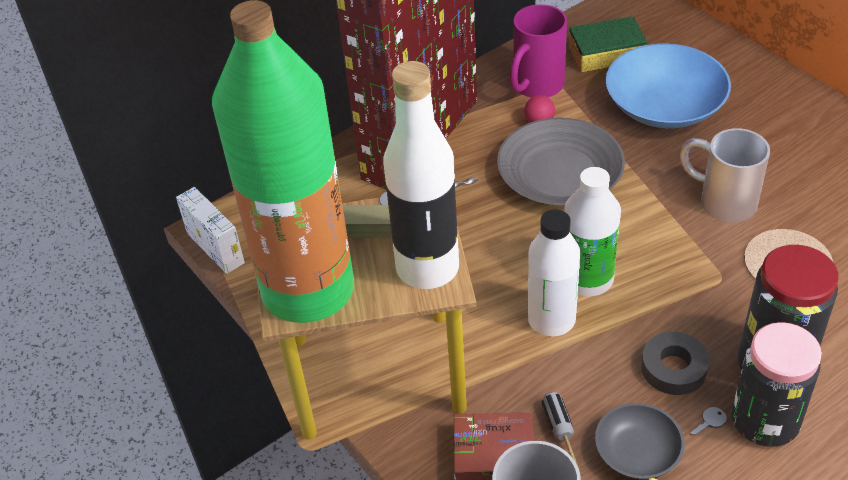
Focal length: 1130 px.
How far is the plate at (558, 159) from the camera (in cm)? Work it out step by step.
Actual size ≈ 15.3 cm
Opposite edges: (503, 177), (616, 141)
Apparent size = √((616 - 503)² + (177 - 141)²) = 119 px
Depth = focal length × actual size / apparent size = 1130 × 15.3 / 119 = 145.3 cm
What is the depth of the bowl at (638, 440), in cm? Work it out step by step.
Actual size ≈ 8.6 cm
Opposite edges: (597, 427), (681, 455)
Apparent size = √((681 - 597)² + (455 - 427)²) = 89 px
Depth = focal length × actual size / apparent size = 1130 × 8.6 / 89 = 109.2 cm
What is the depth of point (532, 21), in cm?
149.2
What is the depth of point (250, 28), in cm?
82.3
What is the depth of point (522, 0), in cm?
195.5
